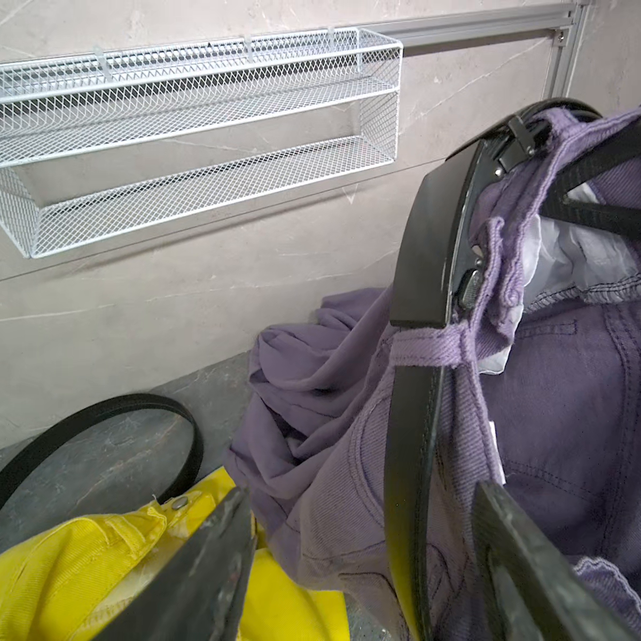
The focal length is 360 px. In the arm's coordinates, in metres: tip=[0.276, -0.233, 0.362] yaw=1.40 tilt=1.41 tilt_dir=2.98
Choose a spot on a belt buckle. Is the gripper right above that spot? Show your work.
Belt buckle: pixel (514, 142)
Spot straight below the gripper: (375, 614)
Gap right in the picture ≈ 0.058 m
Gap up in the picture ≈ 0.089 m
Picture right, in the arm's axes = (cos(yaw), sin(yaw)) = (cos(1.40), sin(1.40)) = (0.170, 0.985)
Picture up, in the arm's axes = (-sin(yaw), cos(yaw)) = (-0.985, 0.170)
Move = gap right × picture right + gap up × picture up = 0.058 × (0.170, 0.985) + 0.089 × (-0.985, 0.170) = (-0.078, 0.072) m
New position = tip + move = (0.276, -0.233) + (-0.078, 0.072) = (0.198, -0.161) m
Length of the move = √((-0.078)² + 0.072²) = 0.106 m
Lined up (within 0.02 m)? 0.106 ≥ 0.02, so no
